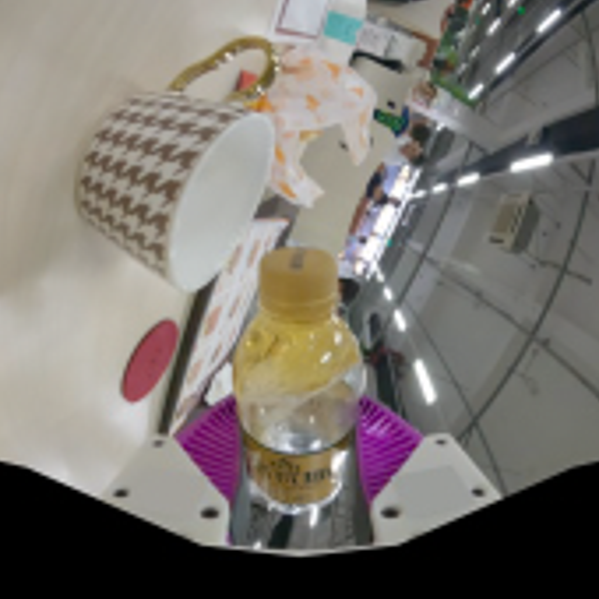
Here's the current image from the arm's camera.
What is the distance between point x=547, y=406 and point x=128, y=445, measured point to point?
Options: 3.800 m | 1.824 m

3.800 m

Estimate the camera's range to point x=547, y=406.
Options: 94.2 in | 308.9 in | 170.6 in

94.2 in

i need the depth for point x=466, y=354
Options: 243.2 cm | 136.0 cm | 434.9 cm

434.9 cm

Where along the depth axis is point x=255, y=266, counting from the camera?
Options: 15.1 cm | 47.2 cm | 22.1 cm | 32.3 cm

47.2 cm

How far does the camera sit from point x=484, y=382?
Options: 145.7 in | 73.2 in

145.7 in

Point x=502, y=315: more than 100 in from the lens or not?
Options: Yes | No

Yes

